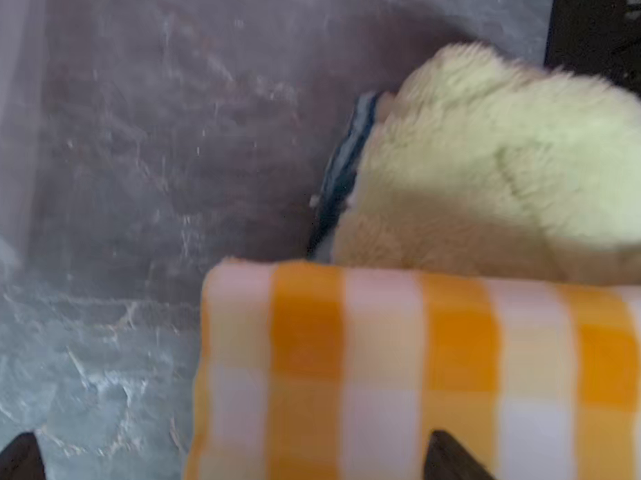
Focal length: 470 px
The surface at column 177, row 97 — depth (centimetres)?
21.6 centimetres
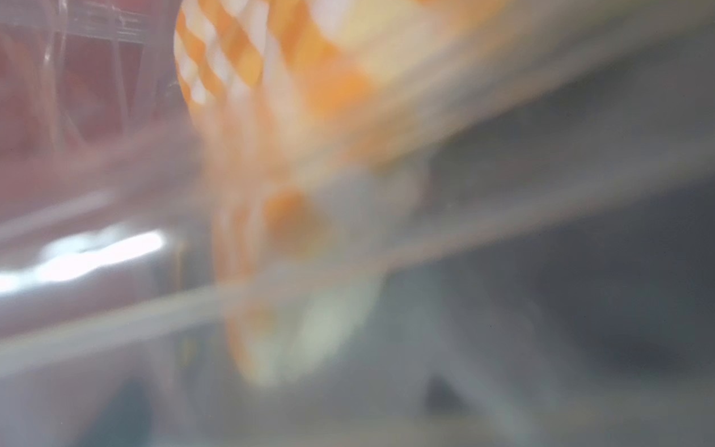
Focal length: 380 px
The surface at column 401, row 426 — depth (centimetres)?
15.9 centimetres
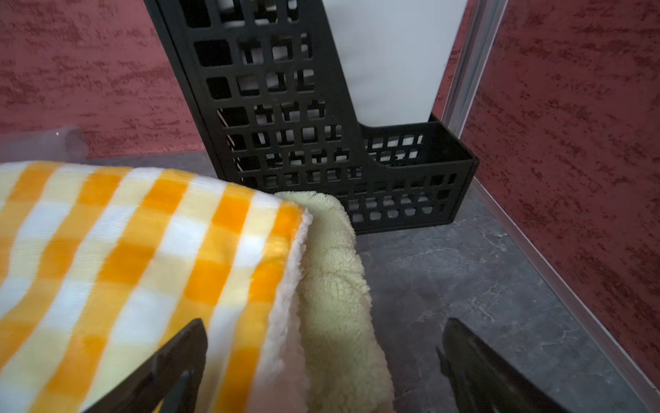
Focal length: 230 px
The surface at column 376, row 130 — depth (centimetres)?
29.4 centimetres
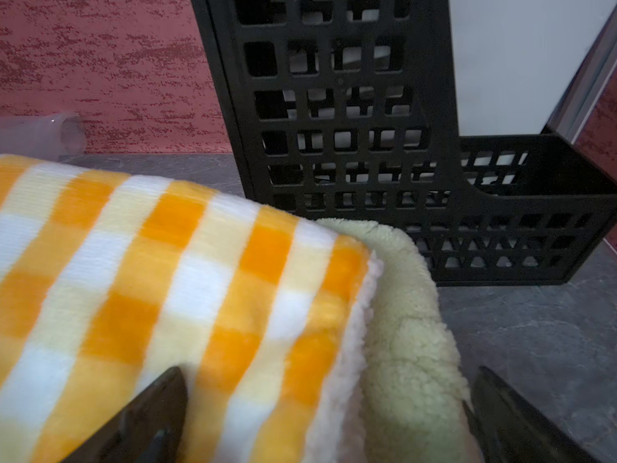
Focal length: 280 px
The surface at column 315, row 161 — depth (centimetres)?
17.1 centimetres
